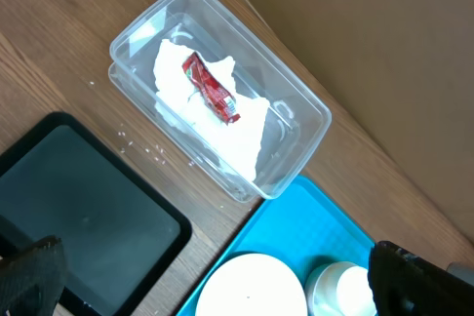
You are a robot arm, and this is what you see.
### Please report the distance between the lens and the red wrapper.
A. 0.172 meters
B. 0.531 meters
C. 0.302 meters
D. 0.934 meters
B

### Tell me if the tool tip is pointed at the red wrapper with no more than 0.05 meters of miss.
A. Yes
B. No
B

